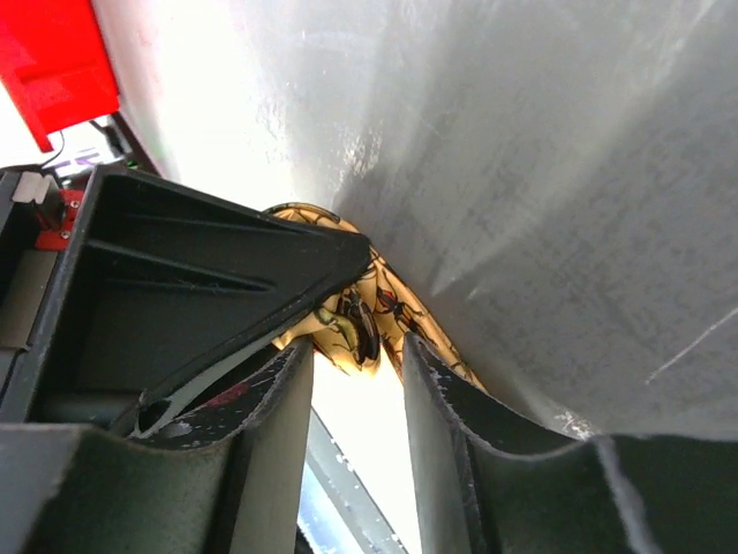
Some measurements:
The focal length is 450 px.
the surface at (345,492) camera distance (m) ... 0.35
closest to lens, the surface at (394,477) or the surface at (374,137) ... surface at (374,137)
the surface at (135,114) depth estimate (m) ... 0.38
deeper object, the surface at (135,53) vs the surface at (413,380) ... surface at (135,53)
